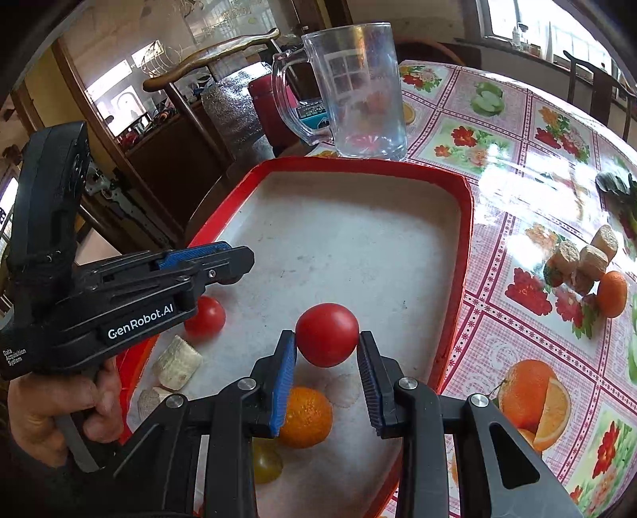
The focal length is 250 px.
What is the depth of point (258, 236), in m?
0.213
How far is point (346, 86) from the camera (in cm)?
16.5
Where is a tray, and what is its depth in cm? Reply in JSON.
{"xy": [374, 238], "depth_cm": 17.9}
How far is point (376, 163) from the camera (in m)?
0.190
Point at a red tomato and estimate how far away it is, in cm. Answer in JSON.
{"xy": [326, 331], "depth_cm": 11.1}
